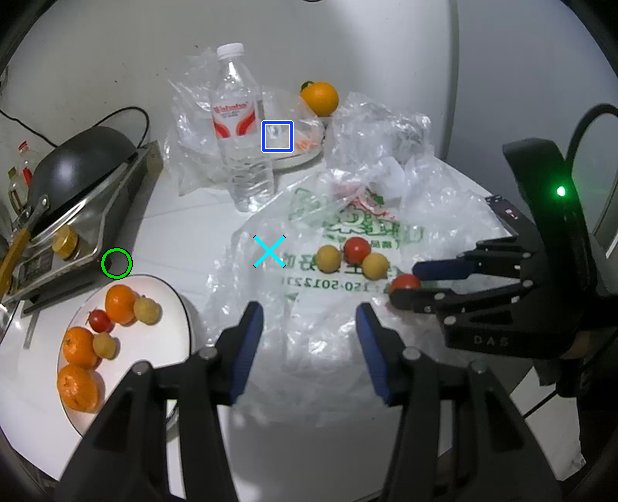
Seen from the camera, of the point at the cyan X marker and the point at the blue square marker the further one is the point at the blue square marker.
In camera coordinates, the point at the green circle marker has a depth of 10.0 inches.
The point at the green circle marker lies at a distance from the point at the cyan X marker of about 9.2 inches.
